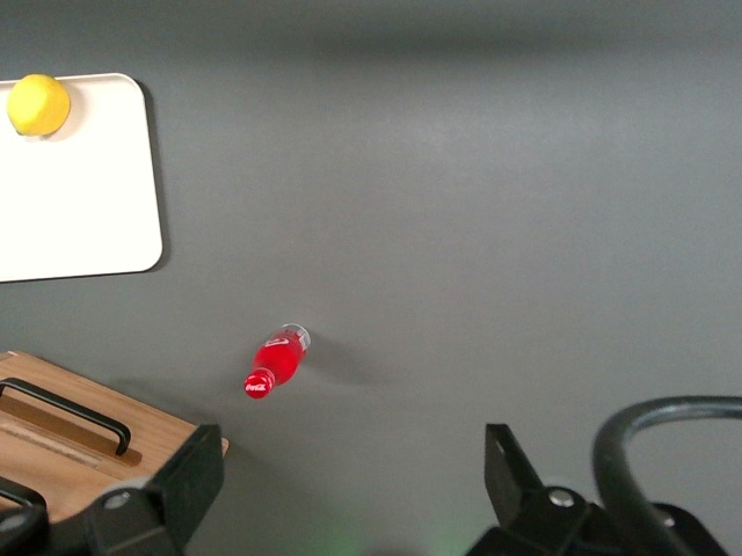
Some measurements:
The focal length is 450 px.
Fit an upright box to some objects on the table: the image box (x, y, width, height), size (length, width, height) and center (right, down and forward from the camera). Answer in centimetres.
1. red Coca-Cola bottle: [245, 324, 66, 74]; [5.5, 4.8, 16.6]; [-11.1, 9.6, 56.2] cm

